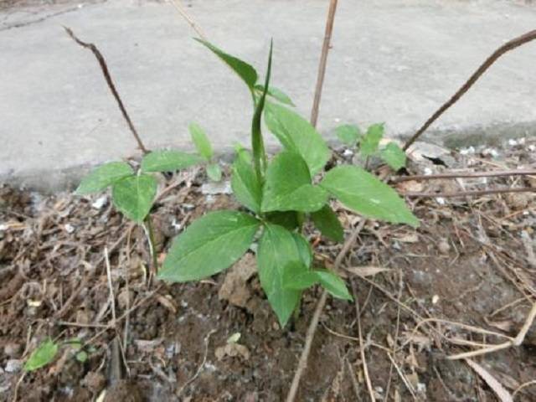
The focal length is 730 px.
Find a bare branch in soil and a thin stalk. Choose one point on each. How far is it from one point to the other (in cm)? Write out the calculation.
Bare branch in soil: at (110, 85), depth ≈ 62.7 cm
Thin stalk: at (256, 127), depth ≈ 50.2 cm
Offset across the image ≈ 13.7 cm
Depth offset = 62.7 - 50.2 = 12.5 cm
Straight-line distance = √(offset across the image² + depth offset²) = √(13.7² + 12.5²) = 18.5 cm
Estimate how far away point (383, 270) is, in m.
0.663
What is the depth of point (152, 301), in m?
0.635
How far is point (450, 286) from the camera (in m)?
0.652
